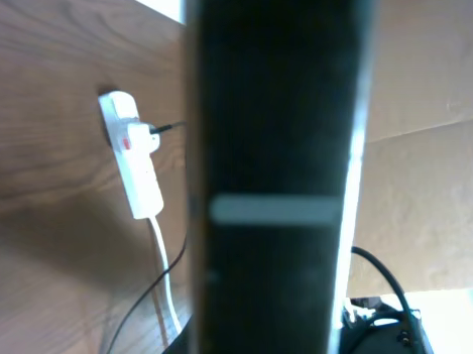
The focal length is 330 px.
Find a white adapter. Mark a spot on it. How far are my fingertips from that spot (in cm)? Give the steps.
Where the fingertips would meet: at (250, 288), depth ≈ 9.5 cm
White adapter: at (135, 143), depth ≈ 50.0 cm
Forward = object depth − fingertip depth = 50.0 − 9.5 = 40.5 cm
Right of the fingertips ≈ -17.9 cm
Down from the fingertips ≈ -7.8 cm
Straight-line distance = √(forward² + right² + down²) = √(40.5² + (-17.9)² + (-7.8)²) = 45.0 cm
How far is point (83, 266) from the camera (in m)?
0.43
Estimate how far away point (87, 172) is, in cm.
46.6
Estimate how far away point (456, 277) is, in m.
0.81
